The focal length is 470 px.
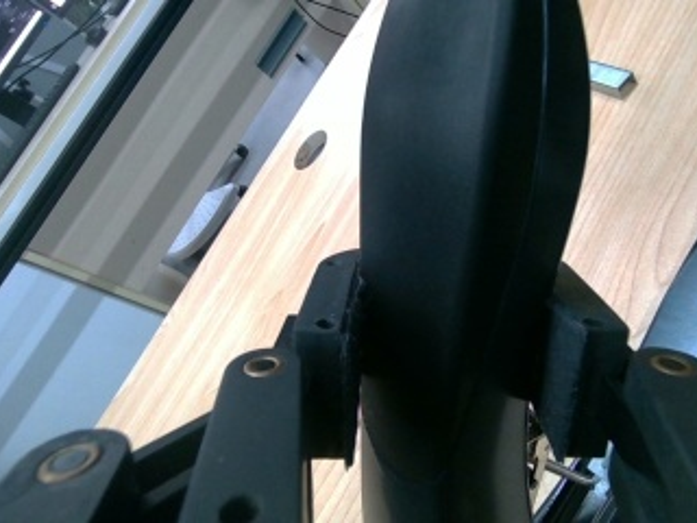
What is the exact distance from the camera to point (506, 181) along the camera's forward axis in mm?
69

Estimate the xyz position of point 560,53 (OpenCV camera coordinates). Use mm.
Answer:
(31, -30, 66)

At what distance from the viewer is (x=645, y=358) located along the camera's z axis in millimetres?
68

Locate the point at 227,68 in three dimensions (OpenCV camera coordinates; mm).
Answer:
(-365, -589, 1475)

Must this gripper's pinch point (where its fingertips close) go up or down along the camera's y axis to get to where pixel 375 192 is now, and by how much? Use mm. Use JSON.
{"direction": "up", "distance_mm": 19}

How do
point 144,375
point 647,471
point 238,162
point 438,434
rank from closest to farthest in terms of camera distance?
point 647,471
point 438,434
point 144,375
point 238,162

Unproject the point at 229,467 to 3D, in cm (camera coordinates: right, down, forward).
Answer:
(-1.3, 2.3, 5.3)

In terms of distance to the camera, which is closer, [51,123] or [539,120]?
[539,120]

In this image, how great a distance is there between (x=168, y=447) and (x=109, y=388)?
1624 millimetres

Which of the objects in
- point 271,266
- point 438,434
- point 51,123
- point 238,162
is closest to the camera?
point 438,434

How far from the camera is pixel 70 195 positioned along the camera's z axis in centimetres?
134.7

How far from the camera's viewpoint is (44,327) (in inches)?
53.31

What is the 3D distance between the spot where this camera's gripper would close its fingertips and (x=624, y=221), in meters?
0.173

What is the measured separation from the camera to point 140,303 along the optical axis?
150.0 cm

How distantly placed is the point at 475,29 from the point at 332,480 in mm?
284

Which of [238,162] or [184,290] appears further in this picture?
[238,162]

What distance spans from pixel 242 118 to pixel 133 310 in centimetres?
68.2

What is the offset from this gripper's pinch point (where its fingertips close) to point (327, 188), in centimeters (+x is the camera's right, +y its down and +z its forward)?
(-3.8, -7.6, 33.8)

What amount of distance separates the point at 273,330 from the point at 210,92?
1257 millimetres

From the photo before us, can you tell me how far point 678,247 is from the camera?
20.7 centimetres

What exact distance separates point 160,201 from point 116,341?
1.430 feet

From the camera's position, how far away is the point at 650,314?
0.667 ft

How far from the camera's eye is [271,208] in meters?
0.512

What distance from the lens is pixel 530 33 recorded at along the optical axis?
0.064 metres

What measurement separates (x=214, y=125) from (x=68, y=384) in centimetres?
87.5

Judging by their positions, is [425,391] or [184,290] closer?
[425,391]

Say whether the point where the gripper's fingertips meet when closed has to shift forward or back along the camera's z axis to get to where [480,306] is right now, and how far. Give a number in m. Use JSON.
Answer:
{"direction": "back", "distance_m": 0.038}
